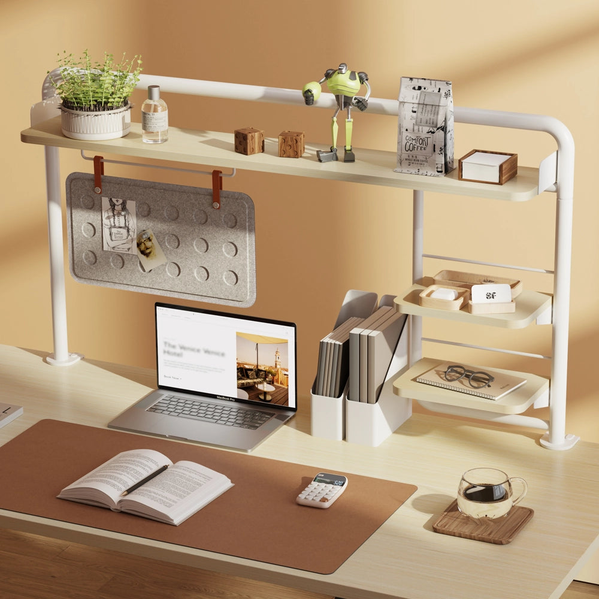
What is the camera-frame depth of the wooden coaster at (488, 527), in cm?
366.2
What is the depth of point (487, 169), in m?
3.963
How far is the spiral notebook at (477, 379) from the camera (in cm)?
424.4
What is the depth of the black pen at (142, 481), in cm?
392.0
